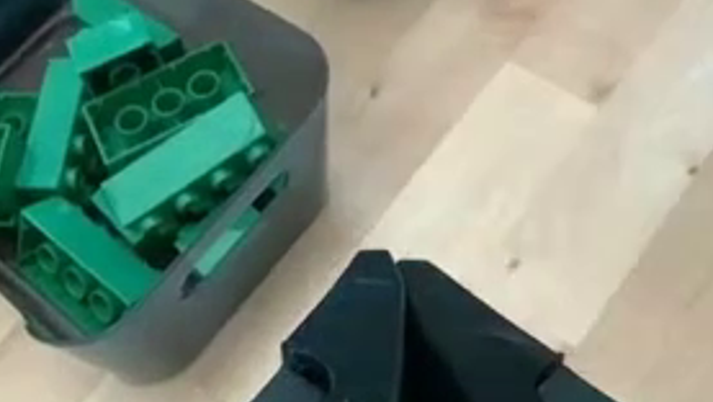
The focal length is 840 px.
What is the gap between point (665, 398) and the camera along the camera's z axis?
0.31 metres

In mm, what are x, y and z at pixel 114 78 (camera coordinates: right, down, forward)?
(-96, -48, 323)

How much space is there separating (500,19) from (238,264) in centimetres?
17.6

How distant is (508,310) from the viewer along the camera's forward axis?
329 mm

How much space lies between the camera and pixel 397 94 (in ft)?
1.24

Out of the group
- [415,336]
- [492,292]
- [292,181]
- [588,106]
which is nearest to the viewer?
[415,336]

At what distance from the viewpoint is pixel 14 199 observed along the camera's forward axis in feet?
1.08

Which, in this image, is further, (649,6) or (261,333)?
(649,6)

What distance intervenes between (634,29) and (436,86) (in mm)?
94

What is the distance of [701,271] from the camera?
329mm

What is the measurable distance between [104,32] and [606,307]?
0.22m

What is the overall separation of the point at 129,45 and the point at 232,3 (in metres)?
0.04

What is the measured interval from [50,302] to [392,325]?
0.28 metres

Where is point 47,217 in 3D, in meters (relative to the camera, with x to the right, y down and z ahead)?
(-0.122, 0.006, 0.322)

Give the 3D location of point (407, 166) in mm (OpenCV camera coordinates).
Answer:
(22, -15, 361)

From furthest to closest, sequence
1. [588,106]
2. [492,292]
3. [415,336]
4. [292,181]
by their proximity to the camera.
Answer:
[588,106] > [492,292] > [292,181] > [415,336]

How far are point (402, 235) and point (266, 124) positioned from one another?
8.0 centimetres

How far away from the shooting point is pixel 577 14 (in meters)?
0.39

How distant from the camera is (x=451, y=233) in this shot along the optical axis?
0.35 metres

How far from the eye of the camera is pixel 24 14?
1.302 feet

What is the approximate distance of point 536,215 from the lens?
346mm

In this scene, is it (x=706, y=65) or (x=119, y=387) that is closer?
(x=119, y=387)

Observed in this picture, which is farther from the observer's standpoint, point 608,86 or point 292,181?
point 608,86
